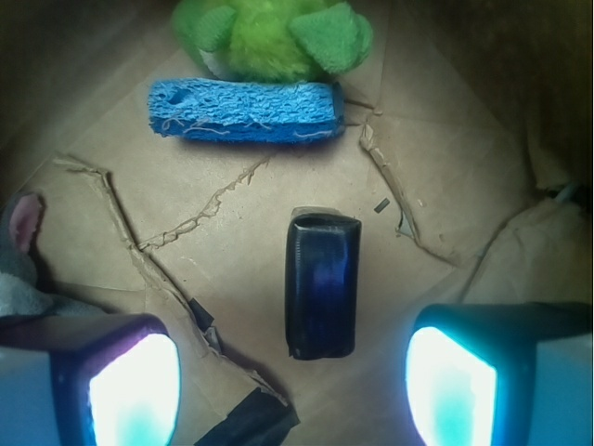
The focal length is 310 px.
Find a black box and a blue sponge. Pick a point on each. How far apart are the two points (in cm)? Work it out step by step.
Black box: pixel (322, 283), depth ≈ 9.7 cm
Blue sponge: pixel (246, 111), depth ≈ 10.6 cm
Offset in the image plane ≈ 6.4 cm
Depth offset = 10.6 - 9.7 = 0.9 cm
Distance = √(offset in the image plane² + depth offset²) = √(6.4² + 0.9²) = 6.5 cm
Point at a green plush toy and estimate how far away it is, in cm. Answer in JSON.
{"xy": [274, 32], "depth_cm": 8.5}
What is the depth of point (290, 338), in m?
0.099
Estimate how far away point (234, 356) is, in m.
0.136
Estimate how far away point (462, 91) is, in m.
0.128
